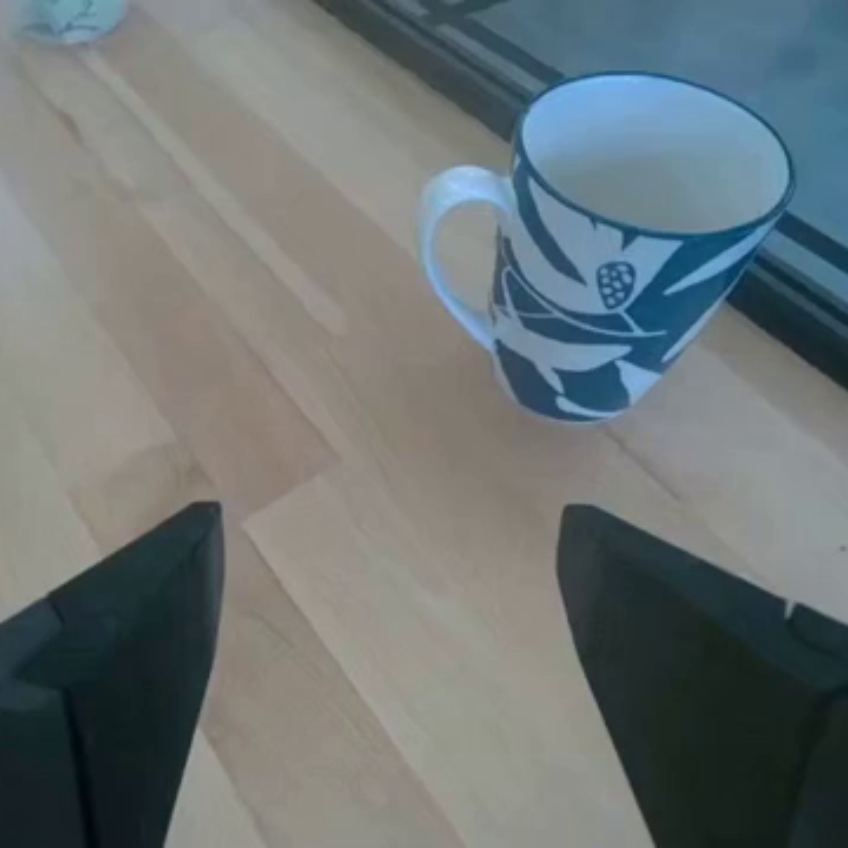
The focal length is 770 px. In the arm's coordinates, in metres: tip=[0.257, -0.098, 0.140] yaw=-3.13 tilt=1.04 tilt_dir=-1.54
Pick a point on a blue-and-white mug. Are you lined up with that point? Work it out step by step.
Blue-and-white mug: pixel (632, 236)
Where the gripper would land, going straight down: (370, 803)
Gap right in the image ≈ 0.077 m
Gap up in the image ≈ 0.127 m
Image right, in the arm's axes = (cos(yaw), sin(yaw)) = (cos(-3.13), sin(-3.13)) = (-1.000, -0.012)
Image up, in the arm's axes = (-sin(yaw), cos(yaw)) = (0.012, -1.000)
Move = gap right × image right + gap up × image up = 0.077 × (-1.000, -0.012) + 0.127 × (0.012, -1.000) = (-0.075, -0.128) m
New position = tip + move = (0.257, -0.098) + (-0.075, -0.128) = (0.182, -0.226) m
Distance to move = √((-0.075)² + (-0.128)²) = 0.148 m
Lined up (within 0.02 m)? 0.148 ≥ 0.02, so no
